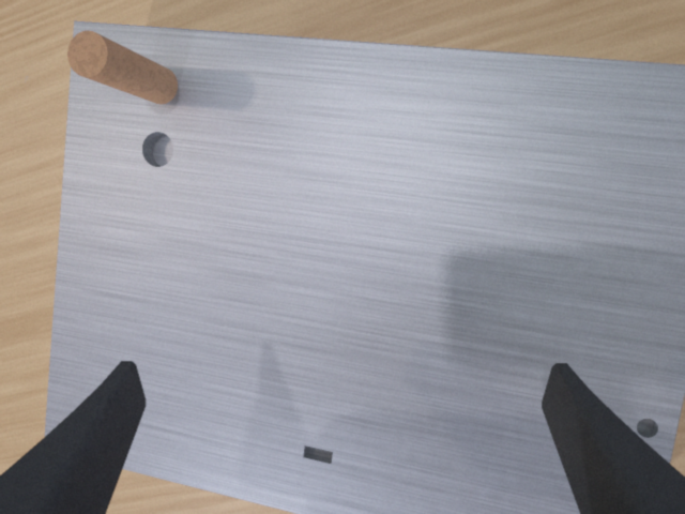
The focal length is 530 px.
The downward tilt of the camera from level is 77°.
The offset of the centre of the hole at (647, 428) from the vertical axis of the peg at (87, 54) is 7.1 inches.
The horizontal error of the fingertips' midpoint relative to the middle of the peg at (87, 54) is 4.2 inches.
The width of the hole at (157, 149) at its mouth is 0.5 inches.
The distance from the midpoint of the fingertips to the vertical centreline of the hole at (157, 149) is 3.7 inches.
